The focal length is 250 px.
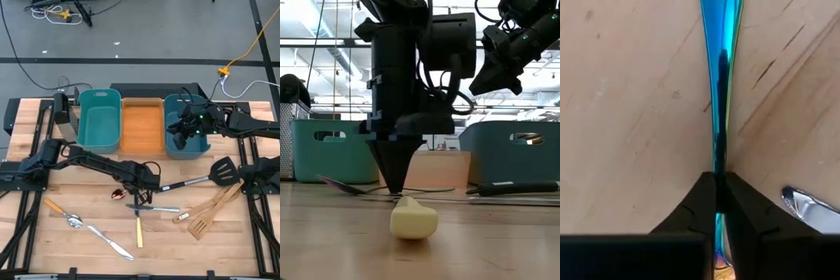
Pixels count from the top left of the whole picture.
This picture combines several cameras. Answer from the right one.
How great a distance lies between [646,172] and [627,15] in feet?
0.202

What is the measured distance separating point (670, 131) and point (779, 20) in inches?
2.24

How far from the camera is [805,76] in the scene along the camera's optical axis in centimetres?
9.1

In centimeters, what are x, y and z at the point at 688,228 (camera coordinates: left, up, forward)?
(0.3, -2.1, 6.0)

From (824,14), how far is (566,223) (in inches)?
5.43

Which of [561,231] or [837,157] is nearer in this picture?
[837,157]

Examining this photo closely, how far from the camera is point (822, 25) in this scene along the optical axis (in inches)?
3.41

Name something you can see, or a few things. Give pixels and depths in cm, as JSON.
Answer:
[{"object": "slim iridescent blue utensil", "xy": [719, 85], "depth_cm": 9.3}]

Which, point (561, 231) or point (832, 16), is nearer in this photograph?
point (832, 16)

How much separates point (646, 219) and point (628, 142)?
3.6cm

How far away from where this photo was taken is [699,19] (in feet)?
0.295

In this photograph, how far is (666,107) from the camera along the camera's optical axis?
0.099 metres

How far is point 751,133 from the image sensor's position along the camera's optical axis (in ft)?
0.323

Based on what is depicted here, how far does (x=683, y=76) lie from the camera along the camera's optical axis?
9.5 cm

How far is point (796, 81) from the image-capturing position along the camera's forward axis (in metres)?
0.092

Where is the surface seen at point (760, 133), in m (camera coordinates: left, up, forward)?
(-0.024, 0.003, 0.098)

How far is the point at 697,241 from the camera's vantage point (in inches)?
1.37
